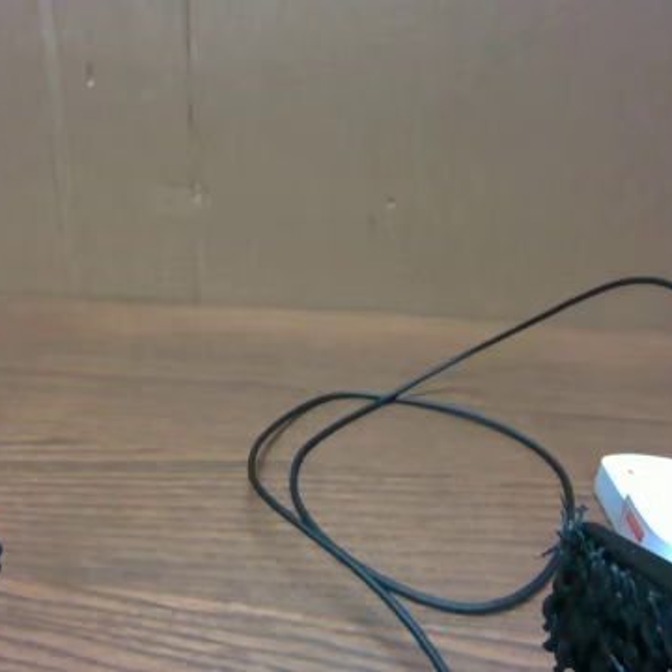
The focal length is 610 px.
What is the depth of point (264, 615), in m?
0.303
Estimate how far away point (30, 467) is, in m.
0.407
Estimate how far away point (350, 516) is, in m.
0.363
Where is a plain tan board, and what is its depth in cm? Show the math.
Pixel: (124, 139)
Edge pixels: (60, 155), (189, 143)
Size in the image = √((189 - 60)² + (155 - 143)²) = 130 px
Real size ≈ 13.3 cm
Depth = focal length × real size / size in the image = 610 × 13.3 / 130 = 62.4 cm
